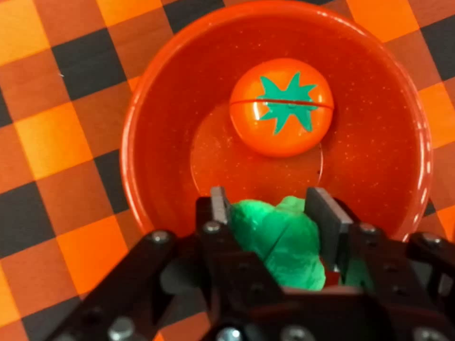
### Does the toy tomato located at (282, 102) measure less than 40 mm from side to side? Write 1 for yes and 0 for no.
0

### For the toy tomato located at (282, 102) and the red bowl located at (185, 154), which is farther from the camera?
The red bowl is deeper.

